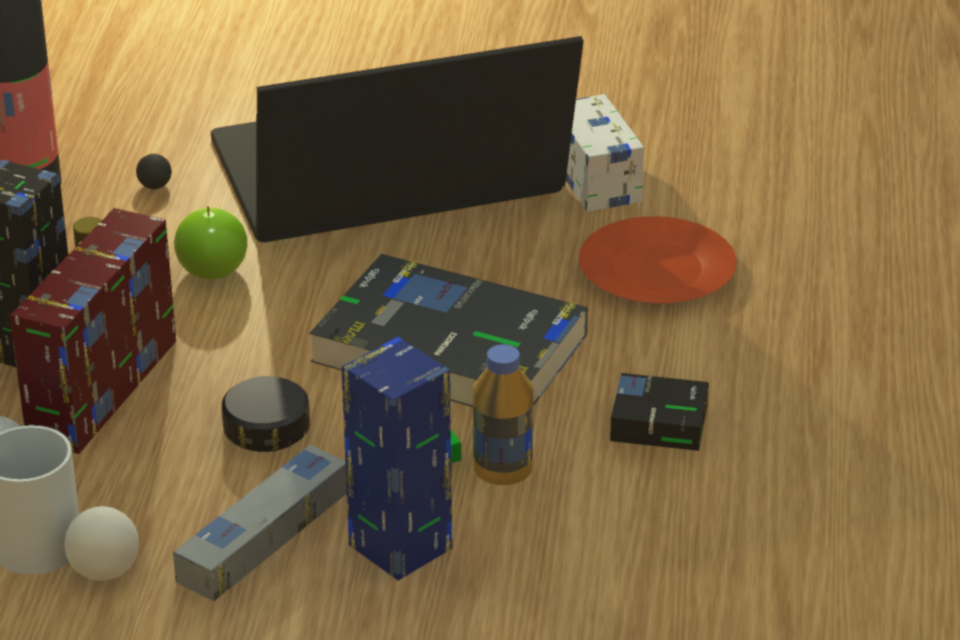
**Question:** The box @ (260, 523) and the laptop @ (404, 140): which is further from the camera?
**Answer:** the laptop

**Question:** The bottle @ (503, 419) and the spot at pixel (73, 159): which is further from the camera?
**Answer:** the spot at pixel (73, 159)

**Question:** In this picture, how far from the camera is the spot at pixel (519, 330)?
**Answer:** 263 cm

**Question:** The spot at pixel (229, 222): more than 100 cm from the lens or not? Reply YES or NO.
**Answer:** YES

